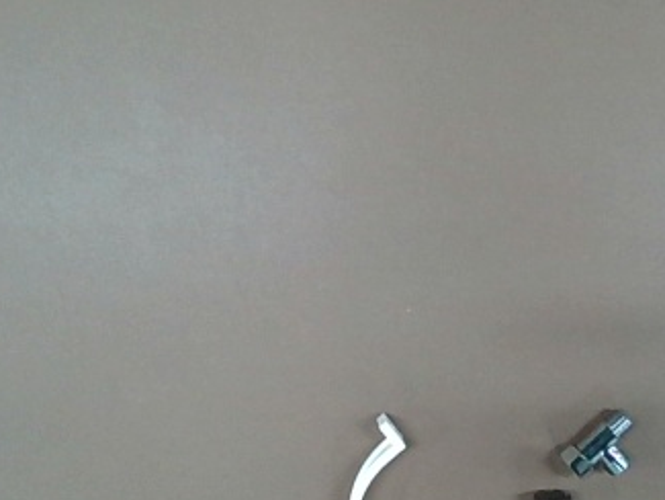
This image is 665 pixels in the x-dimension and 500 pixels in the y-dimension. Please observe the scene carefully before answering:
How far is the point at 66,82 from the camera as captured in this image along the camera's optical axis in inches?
24.48

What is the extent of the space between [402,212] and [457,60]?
121 mm

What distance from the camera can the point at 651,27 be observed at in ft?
1.923

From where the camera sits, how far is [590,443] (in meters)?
0.579

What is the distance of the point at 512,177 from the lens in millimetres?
597

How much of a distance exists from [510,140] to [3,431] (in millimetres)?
447

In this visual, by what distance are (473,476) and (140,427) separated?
0.855 feet

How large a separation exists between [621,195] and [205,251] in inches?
12.57

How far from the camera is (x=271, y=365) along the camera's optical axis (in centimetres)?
61.4

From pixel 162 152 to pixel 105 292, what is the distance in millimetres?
114

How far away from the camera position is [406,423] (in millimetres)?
606

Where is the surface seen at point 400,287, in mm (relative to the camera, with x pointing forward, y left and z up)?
(605, -53, -29)

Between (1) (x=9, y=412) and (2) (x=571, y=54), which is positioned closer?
(2) (x=571, y=54)

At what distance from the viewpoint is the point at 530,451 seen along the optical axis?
598 millimetres

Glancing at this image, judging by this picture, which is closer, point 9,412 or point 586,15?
point 586,15

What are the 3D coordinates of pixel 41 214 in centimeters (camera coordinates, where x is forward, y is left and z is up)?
(62.5, 21.5, 2.6)

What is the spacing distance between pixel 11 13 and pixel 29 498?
14.40 inches

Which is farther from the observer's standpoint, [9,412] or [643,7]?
[9,412]

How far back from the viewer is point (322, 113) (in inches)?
23.90

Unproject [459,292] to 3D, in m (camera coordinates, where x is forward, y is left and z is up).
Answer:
(0.601, -0.098, -0.032)

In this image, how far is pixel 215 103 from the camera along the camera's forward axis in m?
0.613
